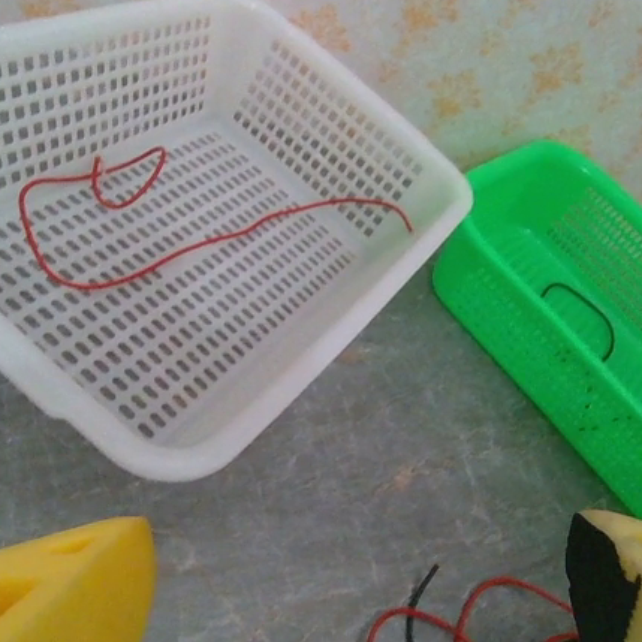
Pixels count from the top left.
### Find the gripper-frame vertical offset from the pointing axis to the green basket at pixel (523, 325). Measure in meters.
You'd move 0.131 meters down.

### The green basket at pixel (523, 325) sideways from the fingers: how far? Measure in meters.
I'd say 0.130 meters right.

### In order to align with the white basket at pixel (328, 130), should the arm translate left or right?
Pretty sure it's left.

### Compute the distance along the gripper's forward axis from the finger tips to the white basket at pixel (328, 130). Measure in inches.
17.5 inches or so.

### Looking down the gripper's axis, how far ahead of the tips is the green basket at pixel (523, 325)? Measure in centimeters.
Looks like 35.3 centimeters.

